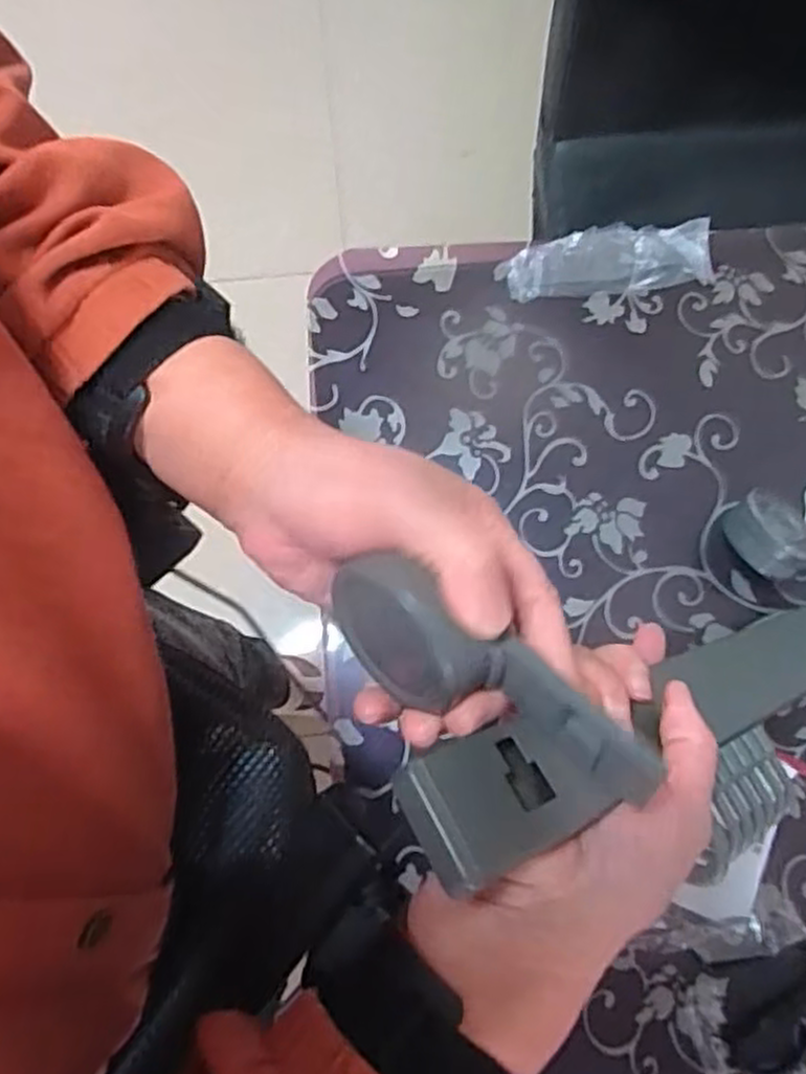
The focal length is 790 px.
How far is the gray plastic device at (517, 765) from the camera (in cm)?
24.8
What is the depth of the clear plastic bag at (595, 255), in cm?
59.1
